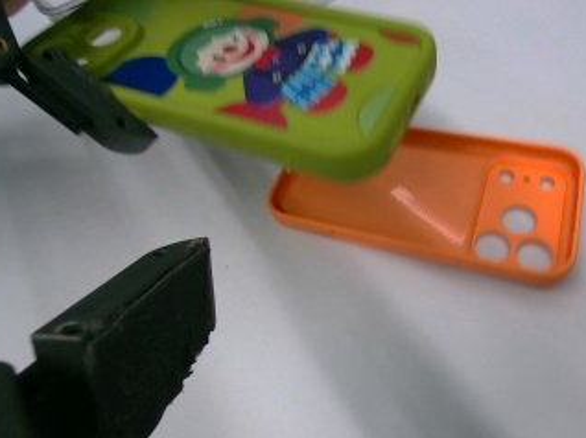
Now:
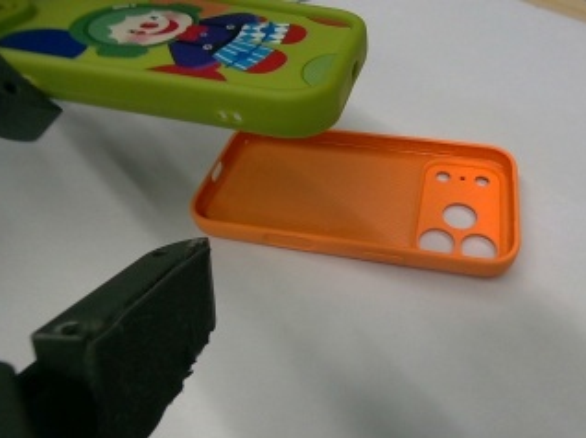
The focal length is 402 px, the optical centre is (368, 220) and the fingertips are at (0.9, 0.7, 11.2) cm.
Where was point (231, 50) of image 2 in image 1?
[297, 84]
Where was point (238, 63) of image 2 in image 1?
[301, 101]
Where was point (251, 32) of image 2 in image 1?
[320, 55]
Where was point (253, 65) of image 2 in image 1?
[314, 104]
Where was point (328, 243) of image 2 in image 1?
[388, 243]
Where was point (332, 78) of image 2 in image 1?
[385, 124]
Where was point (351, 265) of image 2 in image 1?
[408, 264]
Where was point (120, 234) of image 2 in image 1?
[212, 218]
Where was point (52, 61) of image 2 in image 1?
[146, 101]
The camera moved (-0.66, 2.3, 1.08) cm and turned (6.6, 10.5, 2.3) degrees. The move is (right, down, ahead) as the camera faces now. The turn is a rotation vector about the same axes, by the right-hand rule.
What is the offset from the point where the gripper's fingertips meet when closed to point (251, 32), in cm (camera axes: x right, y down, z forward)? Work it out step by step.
Same point in image 1: (320, 55)
Lens distortion: small
Without the rotation = (320, 55) rotated by (-6.6, -10.5, -2.3) degrees = (240, 105)
Shift in y = 105 − 32 = 73 px
Pixels from centre = 105 − 220 = -115 px
Depth = (focal length × move down − pixels from centre × move ahead) ÷ shift = (402 × 2.3 − (-115) × 1.08) ÷ 73 = (924.6 − (-124.2)) ÷ 73 = 1048.8 ÷ 73 = 14.4 cm
Right of the camera = (x − centre x) × depth ÷ focal length = (251 − 368) × 14.4 ÷ 402 = -4.2 cm
Down from the camera = (y − centre y) × depth ÷ focal length = (32 − 220) × 14.4 ÷ 402 = -6.7 cm
Offset = (right, down, depth) − fingertips = (-4.2, -6.7, 14.4) − (0.9, 0.7, 11.2) = (-5.1, -7.4, 3.2) cm
Between the fingers? no
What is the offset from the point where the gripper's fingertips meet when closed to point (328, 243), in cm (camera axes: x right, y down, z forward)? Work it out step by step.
Same point in image 1: (388, 243)
Lens distortion: small
Without the rotation = (388, 243) rotated by (-6.6, -10.5, -2.3) degrees = (316, 291)
Shift in y = 291 − 243 = 48 px
Pixels from centre = 291 − 220 = 71 px
Depth = (focal length × move down − pixels from centre × move ahead) ÷ shift = (402 × 2.3 − 71 × 1.08) ÷ 48 = (924.6 − 76.68) ÷ 48 = 847.92 ÷ 48 = 17.7 cm
Right of the camera = (x − centre x) × depth ÷ focal length = (328 − 368) × 17.7 ÷ 402 = -1.8 cm
Down from the camera = (y − centre y) × depth ÷ focal length = (243 − 220) × 17.7 ÷ 402 = 1.0 cm
Offset = (right, down, depth) − fingertips = (-1.8, 1.0, 17.7) − (0.9, 0.7, 11.2) = (-2.7, 0.3, 6.5) cm
Between the fingers? no
